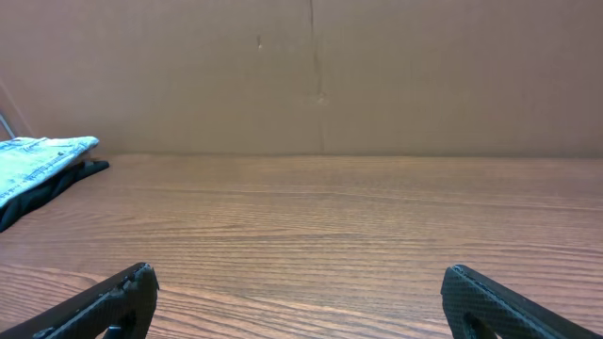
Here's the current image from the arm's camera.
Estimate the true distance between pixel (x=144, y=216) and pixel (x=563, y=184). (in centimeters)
About 65.7 centimeters, straight-line.
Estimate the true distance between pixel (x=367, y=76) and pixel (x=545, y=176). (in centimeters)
About 33.2 centimeters, straight-line.
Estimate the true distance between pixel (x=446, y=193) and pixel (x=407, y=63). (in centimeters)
About 22.8 centimeters, straight-line.
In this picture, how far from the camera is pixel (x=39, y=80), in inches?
The depth is 28.6 inches.
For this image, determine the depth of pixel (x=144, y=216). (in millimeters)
Roughly 492 millimeters from the viewpoint.
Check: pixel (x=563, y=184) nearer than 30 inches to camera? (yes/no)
Yes.
